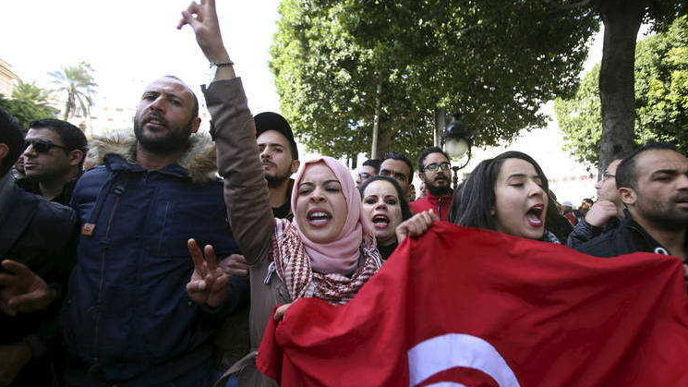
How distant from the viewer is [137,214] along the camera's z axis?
1.82 meters

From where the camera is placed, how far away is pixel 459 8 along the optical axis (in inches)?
330

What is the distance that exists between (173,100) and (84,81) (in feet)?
185

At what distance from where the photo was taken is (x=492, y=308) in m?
1.58

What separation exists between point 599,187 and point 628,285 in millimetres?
2874

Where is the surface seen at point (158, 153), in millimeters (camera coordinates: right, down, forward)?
(-1044, -223, 2056)

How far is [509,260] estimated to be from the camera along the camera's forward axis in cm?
166

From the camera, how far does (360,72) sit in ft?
53.5

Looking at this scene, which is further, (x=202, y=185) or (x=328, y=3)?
(x=328, y=3)

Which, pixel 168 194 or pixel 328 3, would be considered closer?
pixel 168 194

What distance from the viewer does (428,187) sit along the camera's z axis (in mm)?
4565

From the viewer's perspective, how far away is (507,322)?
1561 mm

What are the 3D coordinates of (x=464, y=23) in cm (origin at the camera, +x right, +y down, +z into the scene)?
(274, -384, 840)

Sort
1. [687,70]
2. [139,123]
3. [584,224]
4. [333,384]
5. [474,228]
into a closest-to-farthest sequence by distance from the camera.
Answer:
[333,384] → [474,228] → [139,123] → [584,224] → [687,70]

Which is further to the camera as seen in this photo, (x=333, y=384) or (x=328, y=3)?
(x=328, y=3)

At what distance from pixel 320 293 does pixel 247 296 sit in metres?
0.48

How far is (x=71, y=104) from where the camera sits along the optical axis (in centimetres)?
4376

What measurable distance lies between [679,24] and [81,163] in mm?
24297

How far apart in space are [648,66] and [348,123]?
51.1 feet

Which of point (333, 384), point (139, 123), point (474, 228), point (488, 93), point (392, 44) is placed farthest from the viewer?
point (488, 93)

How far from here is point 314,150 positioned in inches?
786

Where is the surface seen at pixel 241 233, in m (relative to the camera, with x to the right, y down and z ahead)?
(-0.50, 0.19, 1.79)

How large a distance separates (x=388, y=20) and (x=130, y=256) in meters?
7.40
